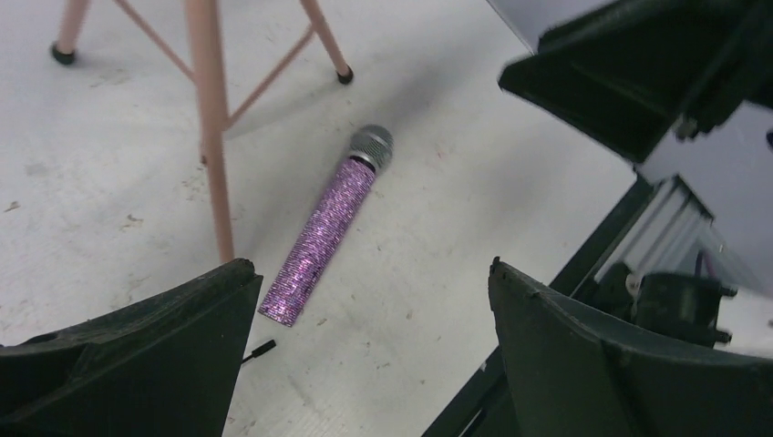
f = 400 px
1. If an object sitting exactly at the photo's centre swapped places with the pink music stand near x=213, y=127, which way would that object move, right or left?
Left.
2. Is the pink music stand near x=213, y=127 more or less of a hazard to an arm working on the left side of the view than to one on the right?
More.
